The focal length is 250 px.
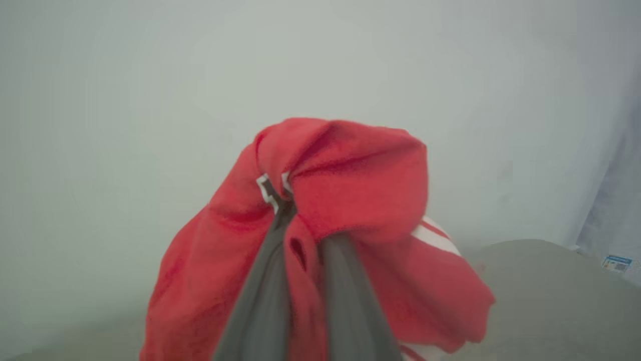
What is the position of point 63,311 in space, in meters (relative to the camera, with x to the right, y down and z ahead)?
(-0.544, 0.298, 0.489)

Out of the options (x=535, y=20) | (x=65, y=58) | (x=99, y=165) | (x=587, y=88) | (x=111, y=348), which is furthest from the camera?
(x=587, y=88)

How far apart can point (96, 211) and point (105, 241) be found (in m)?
0.067

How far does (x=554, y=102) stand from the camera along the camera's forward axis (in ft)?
2.108

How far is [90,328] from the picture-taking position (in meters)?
0.354

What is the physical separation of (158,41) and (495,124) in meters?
0.756

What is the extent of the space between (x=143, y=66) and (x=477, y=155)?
756mm

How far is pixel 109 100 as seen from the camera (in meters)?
0.400

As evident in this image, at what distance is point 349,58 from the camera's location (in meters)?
0.476

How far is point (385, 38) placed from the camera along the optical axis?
1.579 feet

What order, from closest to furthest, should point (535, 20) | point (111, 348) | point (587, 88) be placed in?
point (111, 348) < point (535, 20) < point (587, 88)

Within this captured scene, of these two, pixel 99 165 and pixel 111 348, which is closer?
pixel 111 348

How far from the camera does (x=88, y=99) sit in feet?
1.284

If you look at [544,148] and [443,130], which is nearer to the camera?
[443,130]

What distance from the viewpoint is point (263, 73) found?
17.57 inches

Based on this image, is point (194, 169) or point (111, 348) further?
point (194, 169)

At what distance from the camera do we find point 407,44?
496mm

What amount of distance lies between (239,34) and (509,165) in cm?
74.8

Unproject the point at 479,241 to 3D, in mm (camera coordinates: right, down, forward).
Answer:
(495, 210, 734)

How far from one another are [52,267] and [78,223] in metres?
0.121

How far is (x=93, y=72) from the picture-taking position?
0.383 meters

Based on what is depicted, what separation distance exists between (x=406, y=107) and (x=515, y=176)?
430 mm

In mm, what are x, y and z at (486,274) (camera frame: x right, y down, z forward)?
(326, 197, 463)
